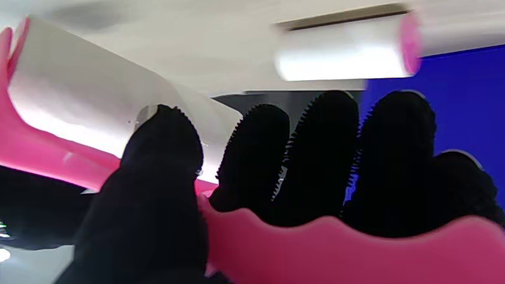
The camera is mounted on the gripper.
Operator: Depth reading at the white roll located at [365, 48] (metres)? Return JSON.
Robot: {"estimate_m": 0.245}
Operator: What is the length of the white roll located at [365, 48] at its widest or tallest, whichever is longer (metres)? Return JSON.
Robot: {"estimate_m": 0.109}
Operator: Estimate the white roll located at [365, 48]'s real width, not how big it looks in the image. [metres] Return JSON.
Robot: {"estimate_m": 0.041}
